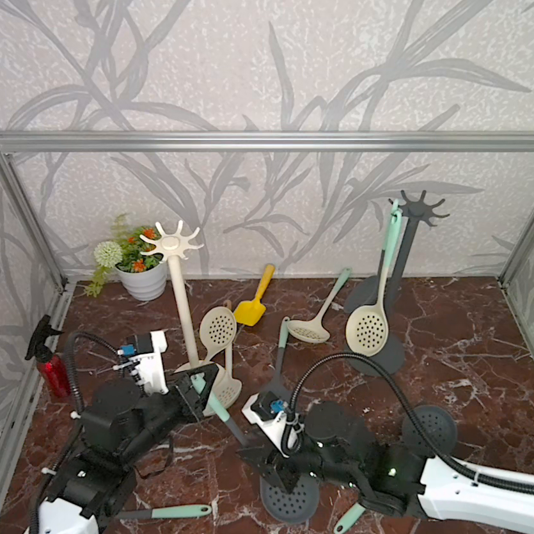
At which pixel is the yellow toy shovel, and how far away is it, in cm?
(247, 313), 114.9 cm
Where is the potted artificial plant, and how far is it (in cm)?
(140, 275), 109.1 cm
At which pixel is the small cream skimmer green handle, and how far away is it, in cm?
(313, 330), 111.4 cm
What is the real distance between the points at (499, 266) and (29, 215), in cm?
117.7
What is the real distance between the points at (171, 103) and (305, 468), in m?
0.723
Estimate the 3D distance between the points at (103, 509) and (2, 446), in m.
0.573
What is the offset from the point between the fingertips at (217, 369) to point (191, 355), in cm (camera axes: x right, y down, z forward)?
-6.8, -0.7, 18.1
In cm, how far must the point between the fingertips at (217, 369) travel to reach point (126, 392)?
19.4
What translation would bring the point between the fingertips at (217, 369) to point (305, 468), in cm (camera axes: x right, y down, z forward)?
13.0, 12.5, -9.7
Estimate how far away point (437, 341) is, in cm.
111.0
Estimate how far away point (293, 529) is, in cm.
83.6
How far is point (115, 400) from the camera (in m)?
0.559
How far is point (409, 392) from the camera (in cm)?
101.7
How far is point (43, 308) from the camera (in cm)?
121.9
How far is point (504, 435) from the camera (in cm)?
95.2
